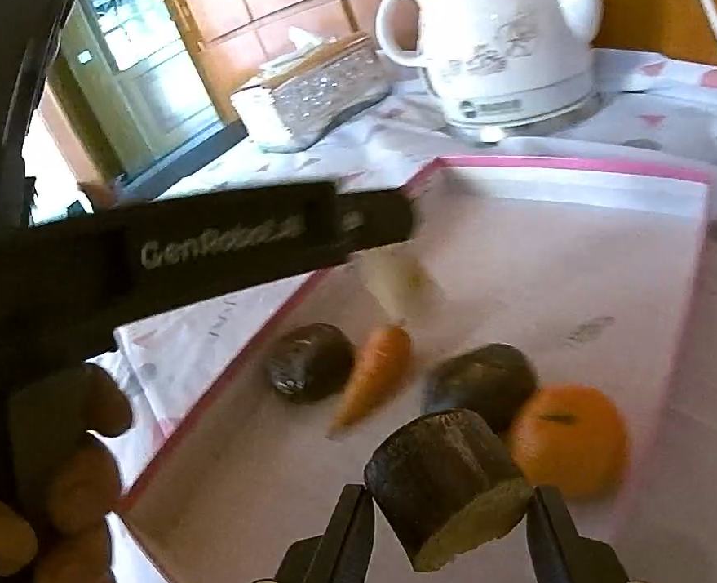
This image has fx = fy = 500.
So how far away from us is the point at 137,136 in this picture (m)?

around 3.730 m

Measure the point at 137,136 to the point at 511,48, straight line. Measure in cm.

around 405.3 cm

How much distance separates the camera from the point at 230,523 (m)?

around 0.203 m

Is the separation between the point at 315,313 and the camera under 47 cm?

yep

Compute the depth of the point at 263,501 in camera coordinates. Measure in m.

around 0.206 m

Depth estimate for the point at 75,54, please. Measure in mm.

around 3223 mm

